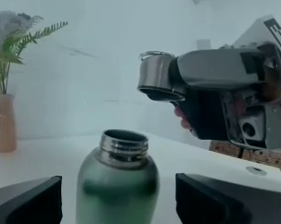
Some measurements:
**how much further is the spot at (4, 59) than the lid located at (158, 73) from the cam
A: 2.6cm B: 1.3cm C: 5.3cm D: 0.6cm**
C

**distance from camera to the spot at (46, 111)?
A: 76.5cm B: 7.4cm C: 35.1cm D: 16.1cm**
C

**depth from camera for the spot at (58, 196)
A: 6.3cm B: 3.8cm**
A

